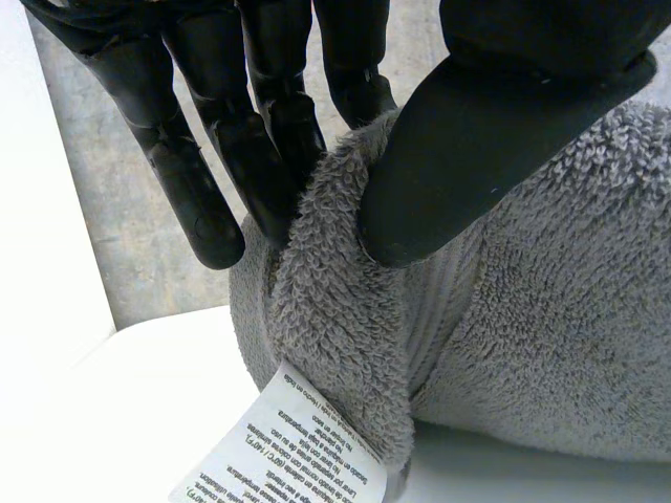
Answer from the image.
The depth of the spot at (163, 296) is 65.2 cm.
The image puts the spot at (123, 152) at a depth of 60.7 cm.
A straight line from the spot at (163, 296) to the spot at (71, 274) would be 13.5 cm long.
